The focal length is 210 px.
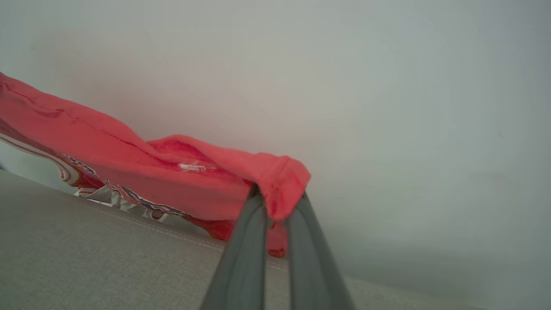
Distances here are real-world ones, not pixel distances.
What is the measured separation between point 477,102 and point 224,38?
0.837 feet

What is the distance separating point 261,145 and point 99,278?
0.708 feet

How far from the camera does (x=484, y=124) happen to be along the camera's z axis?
203 mm

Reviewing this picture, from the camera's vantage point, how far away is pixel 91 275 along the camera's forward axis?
18.6 cm

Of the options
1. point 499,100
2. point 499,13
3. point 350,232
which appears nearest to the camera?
point 499,13

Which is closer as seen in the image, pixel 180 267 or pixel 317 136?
pixel 180 267

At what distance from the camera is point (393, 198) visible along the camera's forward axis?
286 millimetres

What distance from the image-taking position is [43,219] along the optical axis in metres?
0.236

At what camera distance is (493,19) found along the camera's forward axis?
0.507ft

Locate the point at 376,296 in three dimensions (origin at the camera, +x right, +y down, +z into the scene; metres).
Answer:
(0.102, 0.143, 0.206)

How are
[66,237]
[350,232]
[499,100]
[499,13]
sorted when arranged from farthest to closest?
[350,232], [66,237], [499,100], [499,13]

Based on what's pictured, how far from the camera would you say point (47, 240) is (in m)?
0.212

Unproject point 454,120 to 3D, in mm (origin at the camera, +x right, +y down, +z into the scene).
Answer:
(183, -34, 208)

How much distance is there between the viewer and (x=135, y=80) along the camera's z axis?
271 millimetres

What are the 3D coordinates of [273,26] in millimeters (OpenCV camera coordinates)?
(-1, -121, 198)

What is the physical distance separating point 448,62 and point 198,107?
270mm

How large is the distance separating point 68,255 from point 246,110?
0.786ft

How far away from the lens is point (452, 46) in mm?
173

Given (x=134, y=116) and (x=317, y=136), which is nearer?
(x=317, y=136)

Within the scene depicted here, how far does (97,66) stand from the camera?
0.272m

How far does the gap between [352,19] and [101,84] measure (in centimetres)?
33.1

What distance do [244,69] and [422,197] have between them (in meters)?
0.277
